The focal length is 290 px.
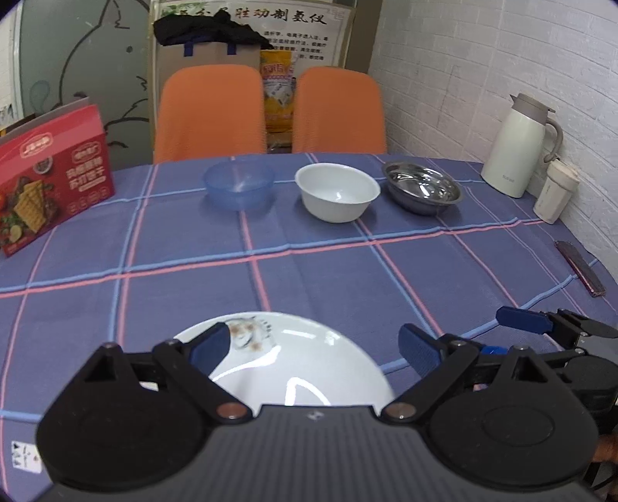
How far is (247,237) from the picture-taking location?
1.149 feet

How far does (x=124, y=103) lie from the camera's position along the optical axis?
1.05 m

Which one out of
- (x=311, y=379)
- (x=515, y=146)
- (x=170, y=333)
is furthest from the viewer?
(x=515, y=146)

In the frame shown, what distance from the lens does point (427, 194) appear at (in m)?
0.48

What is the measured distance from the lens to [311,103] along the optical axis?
92.3 centimetres

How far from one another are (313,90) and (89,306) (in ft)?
3.16

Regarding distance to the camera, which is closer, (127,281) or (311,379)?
(311,379)

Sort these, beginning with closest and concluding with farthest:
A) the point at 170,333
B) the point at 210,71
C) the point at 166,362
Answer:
the point at 166,362 < the point at 170,333 < the point at 210,71

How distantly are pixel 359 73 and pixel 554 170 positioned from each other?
790mm

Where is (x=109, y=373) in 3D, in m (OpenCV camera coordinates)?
(-0.071, 0.040, 0.073)

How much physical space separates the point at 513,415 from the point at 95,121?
1.723 feet

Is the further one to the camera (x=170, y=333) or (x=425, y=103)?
(x=425, y=103)

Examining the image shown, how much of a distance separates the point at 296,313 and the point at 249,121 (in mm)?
774

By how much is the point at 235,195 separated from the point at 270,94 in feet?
3.39

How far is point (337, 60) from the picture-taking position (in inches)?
49.03

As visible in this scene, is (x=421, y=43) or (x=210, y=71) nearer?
(x=210, y=71)

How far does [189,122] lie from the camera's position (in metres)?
0.80

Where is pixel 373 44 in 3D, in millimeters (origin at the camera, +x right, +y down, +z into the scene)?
(291, -1127, 1200)

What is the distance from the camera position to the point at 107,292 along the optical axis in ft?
0.82

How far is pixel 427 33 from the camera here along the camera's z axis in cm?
83.9

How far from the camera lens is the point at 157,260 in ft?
0.98

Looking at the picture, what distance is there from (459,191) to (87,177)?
613 millimetres

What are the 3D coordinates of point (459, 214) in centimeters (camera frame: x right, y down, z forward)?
(25.7, -7.7, 47.8)
